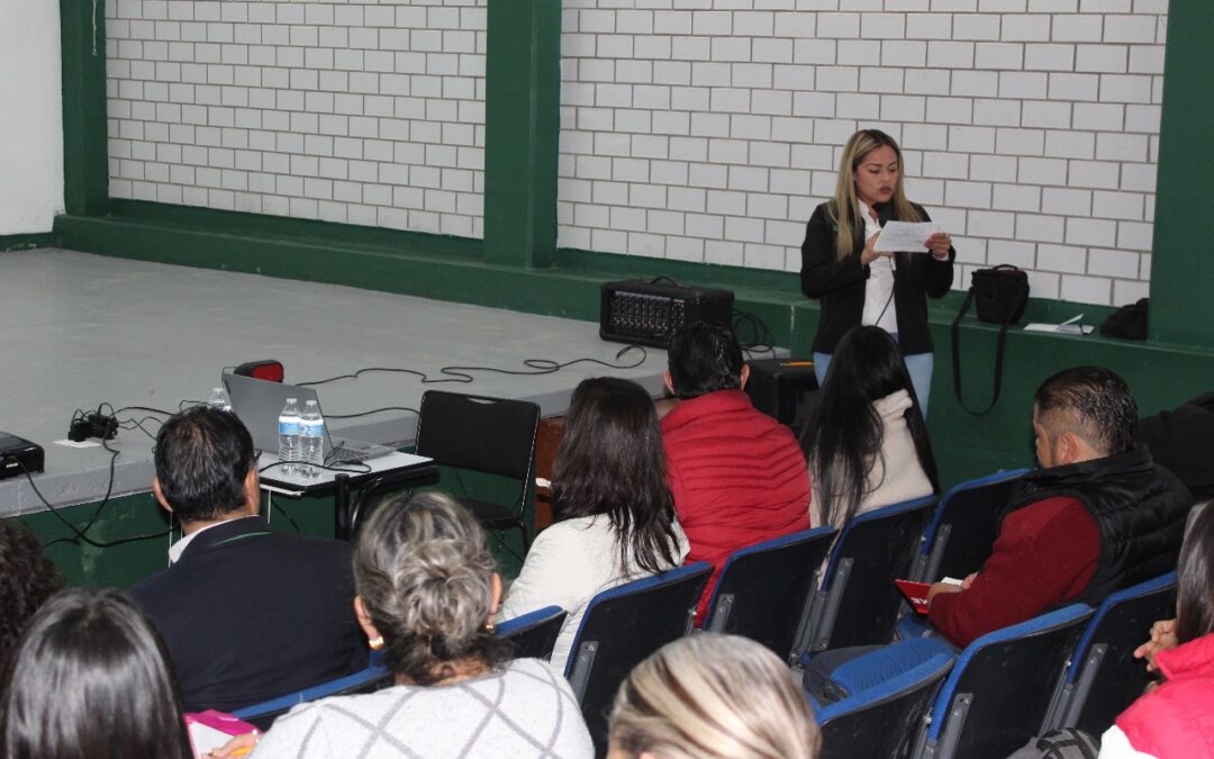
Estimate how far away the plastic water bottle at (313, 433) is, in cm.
445.7
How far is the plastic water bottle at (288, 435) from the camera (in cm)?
448.8
